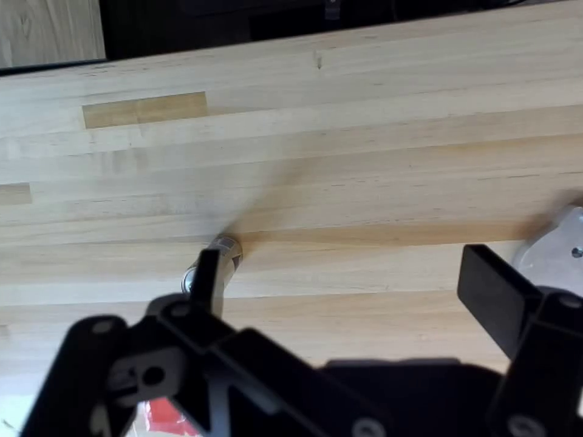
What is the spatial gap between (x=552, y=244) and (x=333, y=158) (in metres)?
0.305

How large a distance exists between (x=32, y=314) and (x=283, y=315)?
42.0 centimetres

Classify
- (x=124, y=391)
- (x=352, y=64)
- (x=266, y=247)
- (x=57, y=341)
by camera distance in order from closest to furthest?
(x=124, y=391)
(x=352, y=64)
(x=266, y=247)
(x=57, y=341)

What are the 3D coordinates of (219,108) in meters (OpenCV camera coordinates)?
(-0.100, -0.153, 0.611)

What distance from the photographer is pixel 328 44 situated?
58.3 centimetres

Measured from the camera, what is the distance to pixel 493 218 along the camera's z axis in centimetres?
61.7

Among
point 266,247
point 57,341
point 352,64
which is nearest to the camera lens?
point 352,64

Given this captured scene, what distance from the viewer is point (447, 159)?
60.3 cm

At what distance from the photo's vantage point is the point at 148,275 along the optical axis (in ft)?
2.219

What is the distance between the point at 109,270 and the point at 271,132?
333 millimetres

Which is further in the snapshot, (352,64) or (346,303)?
(346,303)

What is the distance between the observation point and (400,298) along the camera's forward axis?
651 millimetres

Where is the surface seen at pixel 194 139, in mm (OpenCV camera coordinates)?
(-139, -112, 624)

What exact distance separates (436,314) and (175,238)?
39.4 centimetres

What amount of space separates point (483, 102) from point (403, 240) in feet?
0.668

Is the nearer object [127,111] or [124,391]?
[124,391]

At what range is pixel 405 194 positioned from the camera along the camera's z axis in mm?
618

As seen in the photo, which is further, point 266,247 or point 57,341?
point 57,341

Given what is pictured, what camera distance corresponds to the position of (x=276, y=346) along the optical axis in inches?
3.76

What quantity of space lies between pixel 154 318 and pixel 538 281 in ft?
2.049

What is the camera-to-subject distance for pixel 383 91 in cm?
59.0

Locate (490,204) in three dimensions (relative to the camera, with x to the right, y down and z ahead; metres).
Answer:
(0.262, -0.018, 0.613)

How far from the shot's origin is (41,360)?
728mm
